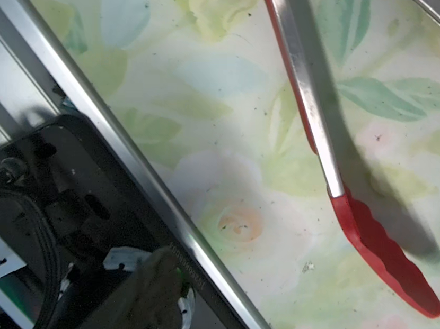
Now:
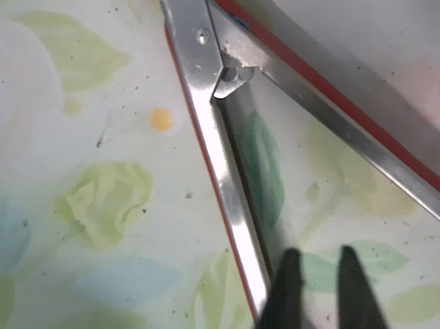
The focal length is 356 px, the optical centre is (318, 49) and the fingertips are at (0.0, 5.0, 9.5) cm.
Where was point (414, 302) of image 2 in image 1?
out of view
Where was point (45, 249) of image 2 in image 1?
[159, 33]
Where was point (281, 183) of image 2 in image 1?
[369, 13]
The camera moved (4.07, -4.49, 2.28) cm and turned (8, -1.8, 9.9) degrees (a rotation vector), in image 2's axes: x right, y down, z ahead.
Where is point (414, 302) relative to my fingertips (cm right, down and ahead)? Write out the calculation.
In image 1: out of view, so can't triangulate
Depth ≈ 14.8 cm
Right of the camera ≈ 4.0 cm
Down from the camera ≈ 9.8 cm
Offset = (right, down, depth) − fingertips = (4.0, 9.8, 14.8) − (0.0, 5.0, 9.5) = (4.0, 4.8, 5.3) cm
Would the fingertips close on that exact spot? no
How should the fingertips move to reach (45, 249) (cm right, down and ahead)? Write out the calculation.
In image 1: (159, 33)
Lens distortion: small, but non-square pixels can throw off triangulation
Depth ≈ 13.6 cm
Right of the camera ≈ -10.4 cm
Down from the camera ≈ 7.1 cm
Offset = (right, down, depth) − fingertips = (-10.4, 7.1, 13.6) − (0.0, 5.0, 9.5) = (-10.4, 2.1, 4.1) cm
Would the fingertips close on that exact spot? no
